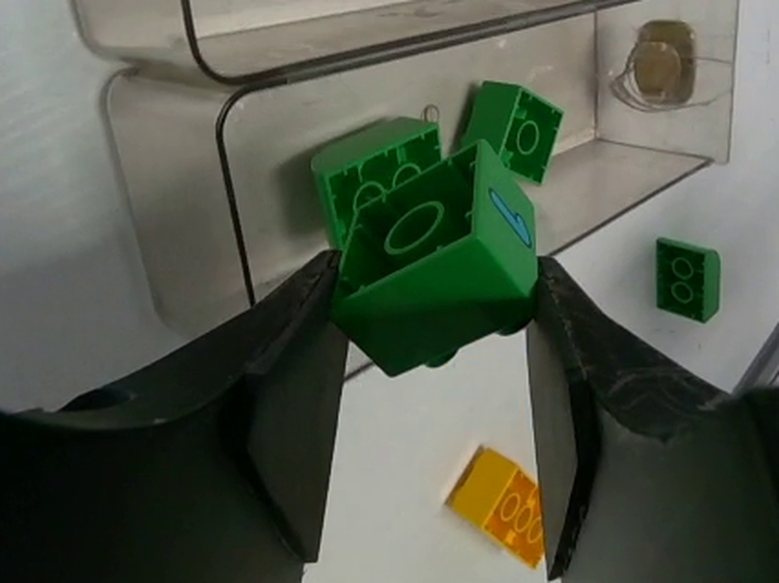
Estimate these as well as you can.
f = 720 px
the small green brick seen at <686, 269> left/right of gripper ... Right
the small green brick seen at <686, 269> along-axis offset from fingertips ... 0.147 m
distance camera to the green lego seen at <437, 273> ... 0.119 m
